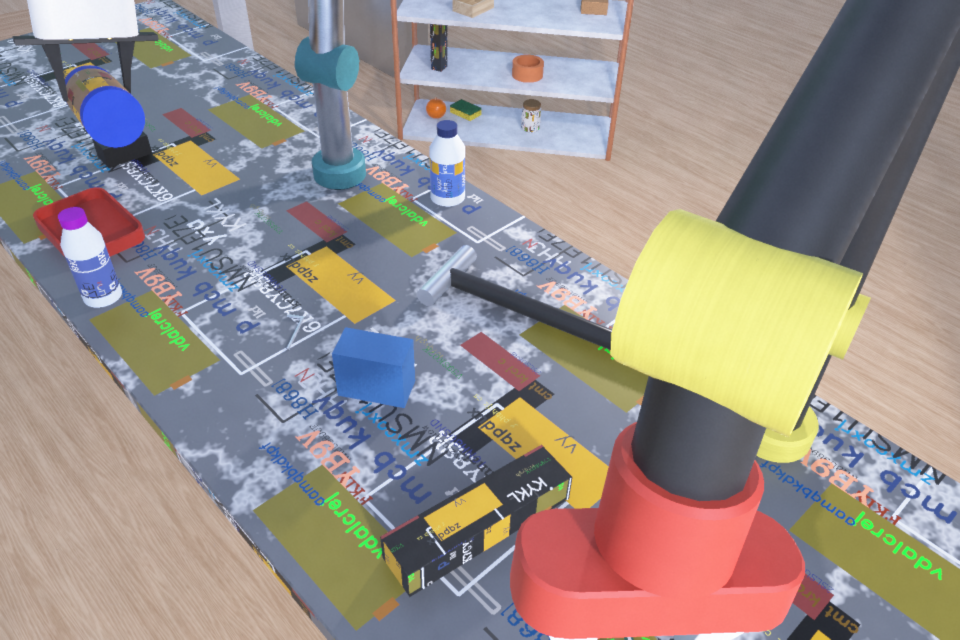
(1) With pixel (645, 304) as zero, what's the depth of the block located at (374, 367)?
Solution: 62 centimeters
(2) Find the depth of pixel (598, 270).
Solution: 114 centimeters
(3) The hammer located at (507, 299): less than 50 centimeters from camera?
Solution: No
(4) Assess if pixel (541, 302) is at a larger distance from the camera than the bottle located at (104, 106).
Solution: Yes
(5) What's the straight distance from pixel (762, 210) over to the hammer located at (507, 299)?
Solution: 76 centimeters
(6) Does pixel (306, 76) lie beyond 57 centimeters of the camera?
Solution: Yes
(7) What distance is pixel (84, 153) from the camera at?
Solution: 133 centimeters
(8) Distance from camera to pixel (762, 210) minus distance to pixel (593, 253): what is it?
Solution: -203 centimeters
